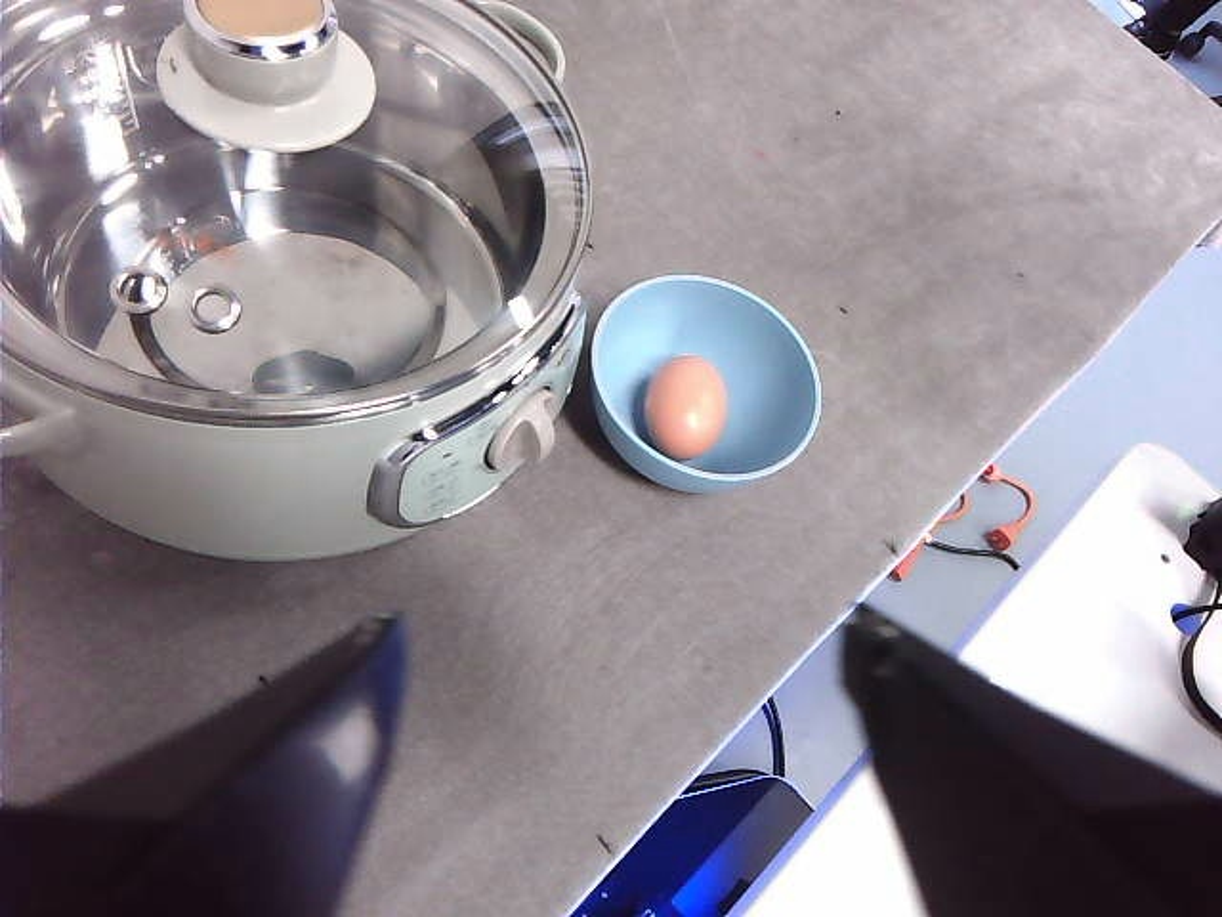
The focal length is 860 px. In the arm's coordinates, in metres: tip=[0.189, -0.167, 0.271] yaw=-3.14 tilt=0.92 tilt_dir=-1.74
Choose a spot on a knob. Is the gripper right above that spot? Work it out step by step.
Knob: at (524, 440)
Spot straight below the gripper: (484, 856)
Offset right in the image ≈ -0.004 m
Offset up in the image ≈ 0.137 m
Image right, in the arm's axes = (cos(yaw), sin(yaw)) = (cos(-3.14), sin(-3.14)) = (-1.000, -0.002)
Image up, in the arm's axes = (-sin(yaw), cos(yaw)) = (0.002, -1.000)
Move = offset right * image right + offset up * image up = -0.004 * (-1.000, -0.002) + 0.137 * (0.002, -1.000) = (0.004, -0.137) m
Target = tip + move = (0.189, -0.167) + (0.004, -0.137) = (0.193, -0.304) m
Distance to move = sqrt(0.004^2 + (-0.137)^2) = 0.137 m
Lined up (within 0.02 m)? 0.137 >= 0.02, so no
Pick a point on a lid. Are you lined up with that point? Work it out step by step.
Lid: at (201, 277)
Spot straight below the gripper: (484, 856)
Offset right in the image ≈ -0.153 m
Offset up in the image ≈ 0.235 m
Image right, in the arm's axes = (cos(yaw), sin(yaw)) = (cos(-3.14), sin(-3.14)) = (-1.000, -0.002)
Image up, in the arm's axes = (-sin(yaw), cos(yaw)) = (0.002, -1.000)
Move = offset right * image right + offset up * image up = -0.153 * (-1.000, -0.002) + 0.235 * (0.002, -1.000) = (0.153, -0.235) m
Target = tip + move = (0.189, -0.167) + (0.153, -0.235) = (0.342, -0.402) m
Distance to move = sqrt(0.153^2 + (-0.235)^2) = 0.280 m
Lined up (within 0.02 m)? 0.280 >= 0.02, so no
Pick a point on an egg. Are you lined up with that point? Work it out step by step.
Egg: at (684, 396)
Spot straight below the gripper: (484, 856)
Offset right in the image ≈ 0.081 m
Offset up in the image ≈ 0.212 m
Image right, in the arm's axes = (cos(yaw), sin(yaw)) = (cos(-3.14), sin(-3.14)) = (-1.000, -0.002)
Image up, in the arm's axes = (-sin(yaw), cos(yaw)) = (0.002, -1.000)
Move = offset right * image right + offset up * image up = 0.081 * (-1.000, -0.002) + 0.212 * (0.002, -1.000) = (-0.081, -0.212) m
Target = tip + move = (0.189, -0.167) + (-0.081, -0.212) = (0.108, -0.379) m
Distance to move = sqrt((-0.081)^2 + (-0.212)^2) = 0.227 m
Lined up (within 0.02 m)? 0.227 >= 0.02, so no
